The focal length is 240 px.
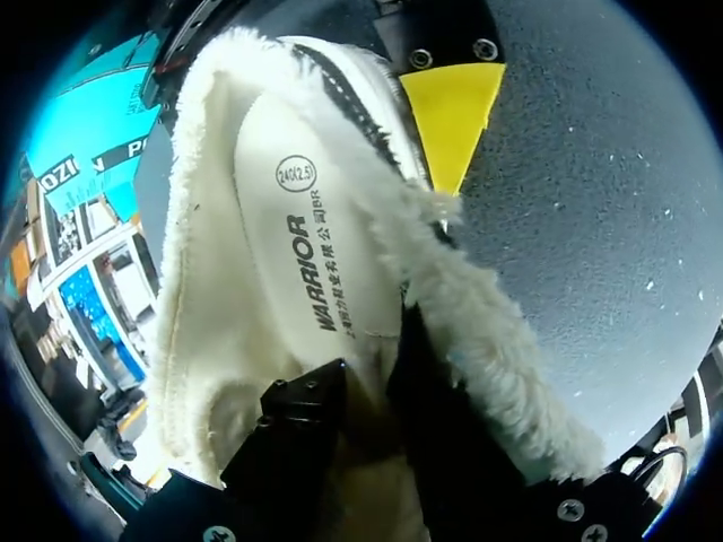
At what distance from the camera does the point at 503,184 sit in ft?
0.197

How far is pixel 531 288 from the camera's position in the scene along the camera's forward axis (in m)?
0.070

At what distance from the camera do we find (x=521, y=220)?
62 mm

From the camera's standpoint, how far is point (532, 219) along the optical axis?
60mm

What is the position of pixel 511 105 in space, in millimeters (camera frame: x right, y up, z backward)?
(42, 50, -47)

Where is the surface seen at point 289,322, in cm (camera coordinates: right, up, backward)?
(-3.3, -1.9, -9.5)

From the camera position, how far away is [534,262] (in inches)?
2.59

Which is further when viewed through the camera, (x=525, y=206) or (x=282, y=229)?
(x=282, y=229)

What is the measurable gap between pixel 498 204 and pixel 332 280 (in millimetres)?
63

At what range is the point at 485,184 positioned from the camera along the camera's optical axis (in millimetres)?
63

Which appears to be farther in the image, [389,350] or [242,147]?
[389,350]

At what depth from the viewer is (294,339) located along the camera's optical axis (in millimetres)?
98

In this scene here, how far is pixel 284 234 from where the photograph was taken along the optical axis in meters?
0.081

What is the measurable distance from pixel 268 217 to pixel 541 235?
93mm

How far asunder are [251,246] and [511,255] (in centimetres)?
9.3

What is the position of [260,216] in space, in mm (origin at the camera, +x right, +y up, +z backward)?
(-39, 22, -78)

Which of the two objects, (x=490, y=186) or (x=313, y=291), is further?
(x=313, y=291)

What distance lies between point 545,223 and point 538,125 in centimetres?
3.1

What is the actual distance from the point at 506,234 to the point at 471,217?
13 millimetres

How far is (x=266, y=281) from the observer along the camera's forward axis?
8.9 centimetres

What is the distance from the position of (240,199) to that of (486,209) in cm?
8.5
